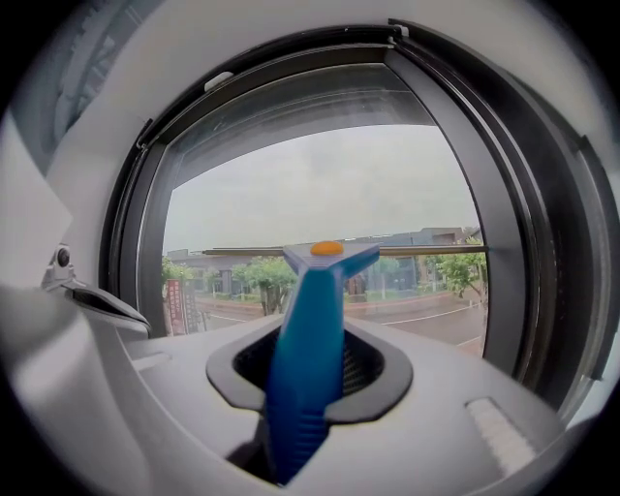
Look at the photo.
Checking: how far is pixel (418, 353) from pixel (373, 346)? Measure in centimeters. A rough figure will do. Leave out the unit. 2
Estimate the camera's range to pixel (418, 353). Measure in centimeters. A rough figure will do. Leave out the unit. 5
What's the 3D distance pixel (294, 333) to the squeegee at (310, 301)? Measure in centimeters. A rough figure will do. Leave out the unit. 2
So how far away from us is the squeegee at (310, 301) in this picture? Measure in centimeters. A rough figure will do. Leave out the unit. 8
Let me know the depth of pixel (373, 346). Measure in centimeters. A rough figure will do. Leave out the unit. 6
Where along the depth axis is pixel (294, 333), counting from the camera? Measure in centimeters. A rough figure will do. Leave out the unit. 7
